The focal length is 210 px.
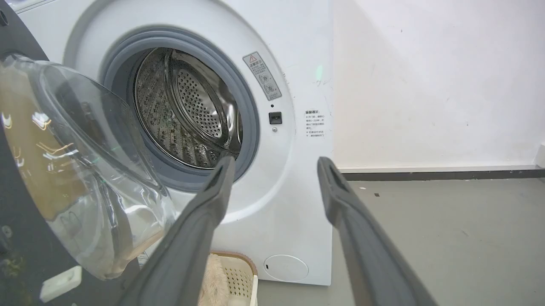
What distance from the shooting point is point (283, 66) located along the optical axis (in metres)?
0.31

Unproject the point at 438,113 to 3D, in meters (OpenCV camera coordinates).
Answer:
(0.614, -0.144, 0.753)

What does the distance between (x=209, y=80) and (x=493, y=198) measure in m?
1.14

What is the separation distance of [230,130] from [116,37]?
18.96 inches

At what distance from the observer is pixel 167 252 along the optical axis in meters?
0.06

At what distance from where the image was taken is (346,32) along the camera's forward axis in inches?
26.99

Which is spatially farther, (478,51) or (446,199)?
(446,199)

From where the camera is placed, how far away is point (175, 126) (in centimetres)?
75.6

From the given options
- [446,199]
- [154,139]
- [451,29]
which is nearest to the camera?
[154,139]

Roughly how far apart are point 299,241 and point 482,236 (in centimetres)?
62.2

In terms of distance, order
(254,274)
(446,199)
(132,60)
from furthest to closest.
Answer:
(446,199)
(254,274)
(132,60)

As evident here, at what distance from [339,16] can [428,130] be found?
1.760 feet

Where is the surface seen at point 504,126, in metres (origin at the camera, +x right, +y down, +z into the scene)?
(0.866, -0.095, 0.733)

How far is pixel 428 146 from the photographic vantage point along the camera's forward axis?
2.672 ft

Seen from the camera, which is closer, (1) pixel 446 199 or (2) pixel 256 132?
(2) pixel 256 132

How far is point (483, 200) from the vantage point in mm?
753

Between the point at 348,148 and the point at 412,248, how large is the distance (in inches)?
16.19

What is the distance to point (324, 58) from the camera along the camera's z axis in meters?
0.30

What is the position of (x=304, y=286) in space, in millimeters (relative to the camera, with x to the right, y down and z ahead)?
(89, 368, 567)

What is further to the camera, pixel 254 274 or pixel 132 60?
pixel 254 274

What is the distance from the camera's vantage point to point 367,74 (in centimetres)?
73.4

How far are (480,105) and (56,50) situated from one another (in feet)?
3.95

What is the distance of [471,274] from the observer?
0.53 m
